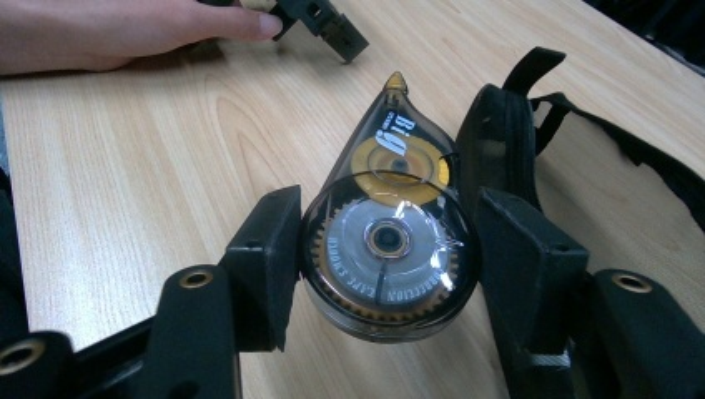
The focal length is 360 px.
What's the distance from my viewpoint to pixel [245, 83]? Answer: 274 mm.
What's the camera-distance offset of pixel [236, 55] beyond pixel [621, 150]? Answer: 100 mm.
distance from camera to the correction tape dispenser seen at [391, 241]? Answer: 90 mm.
